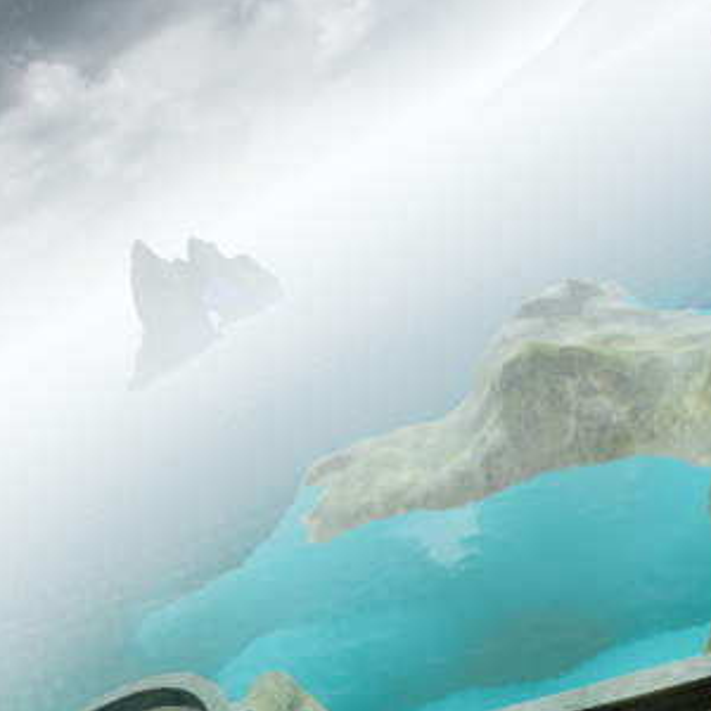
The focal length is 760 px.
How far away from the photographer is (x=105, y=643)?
7509cm

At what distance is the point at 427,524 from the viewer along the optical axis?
187 feet

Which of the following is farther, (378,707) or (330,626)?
(330,626)

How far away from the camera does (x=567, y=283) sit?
73.6 metres

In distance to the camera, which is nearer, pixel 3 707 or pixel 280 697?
pixel 280 697

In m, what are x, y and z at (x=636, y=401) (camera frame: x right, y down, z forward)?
(17.64, 2.79, 52.31)

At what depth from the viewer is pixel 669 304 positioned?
8160cm

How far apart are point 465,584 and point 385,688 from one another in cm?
882

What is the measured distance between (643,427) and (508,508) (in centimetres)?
1014

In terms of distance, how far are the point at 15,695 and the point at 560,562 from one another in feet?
191

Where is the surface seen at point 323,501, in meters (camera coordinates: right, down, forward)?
(-3.24, 12.20, 65.32)

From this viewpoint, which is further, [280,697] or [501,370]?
[501,370]

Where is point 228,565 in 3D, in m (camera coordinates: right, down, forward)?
(-13.77, 21.64, 79.11)

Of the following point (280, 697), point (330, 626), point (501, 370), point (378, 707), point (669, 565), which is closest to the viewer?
point (280, 697)

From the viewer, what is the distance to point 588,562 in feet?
158

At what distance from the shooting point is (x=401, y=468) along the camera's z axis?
208 ft

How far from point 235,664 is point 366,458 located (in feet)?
72.3

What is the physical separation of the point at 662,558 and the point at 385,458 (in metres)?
25.9

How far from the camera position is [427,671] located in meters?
47.4

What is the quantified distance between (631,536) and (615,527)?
1.67m

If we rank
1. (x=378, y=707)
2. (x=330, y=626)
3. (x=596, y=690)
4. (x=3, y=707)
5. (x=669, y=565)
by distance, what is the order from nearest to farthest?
(x=596, y=690) → (x=669, y=565) → (x=378, y=707) → (x=330, y=626) → (x=3, y=707)

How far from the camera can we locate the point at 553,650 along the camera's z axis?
46594 millimetres

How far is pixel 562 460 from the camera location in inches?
2111
